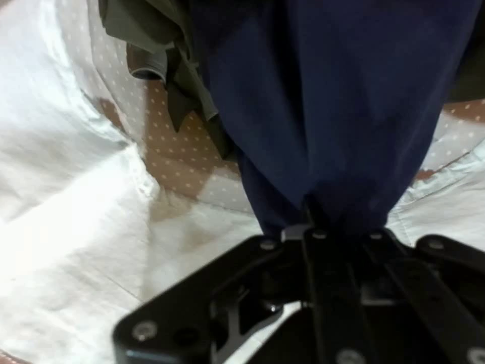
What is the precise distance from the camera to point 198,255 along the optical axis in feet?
1.109

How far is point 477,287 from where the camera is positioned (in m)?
0.105

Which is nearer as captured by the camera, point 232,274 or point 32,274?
point 232,274

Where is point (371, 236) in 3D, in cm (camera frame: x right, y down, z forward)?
(4.4, 1.9, 12.6)

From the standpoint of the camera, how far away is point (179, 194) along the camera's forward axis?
14.79 inches

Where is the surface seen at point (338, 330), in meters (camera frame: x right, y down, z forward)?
(0.019, 0.030, 0.074)

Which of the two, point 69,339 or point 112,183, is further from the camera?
point 112,183

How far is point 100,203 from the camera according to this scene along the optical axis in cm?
29.8

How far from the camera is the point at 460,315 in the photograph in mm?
77

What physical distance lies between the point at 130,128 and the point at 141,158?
4.3 centimetres

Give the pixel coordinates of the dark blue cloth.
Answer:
(339, 101)

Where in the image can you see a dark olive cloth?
(146, 25)

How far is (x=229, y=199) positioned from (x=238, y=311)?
0.281 meters

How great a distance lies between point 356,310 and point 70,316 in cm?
21.6

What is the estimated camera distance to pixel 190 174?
0.398m

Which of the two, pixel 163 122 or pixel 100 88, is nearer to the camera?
pixel 100 88

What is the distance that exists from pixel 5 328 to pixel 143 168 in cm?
17.5

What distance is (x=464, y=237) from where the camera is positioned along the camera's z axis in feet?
0.957

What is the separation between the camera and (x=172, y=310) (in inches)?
3.59
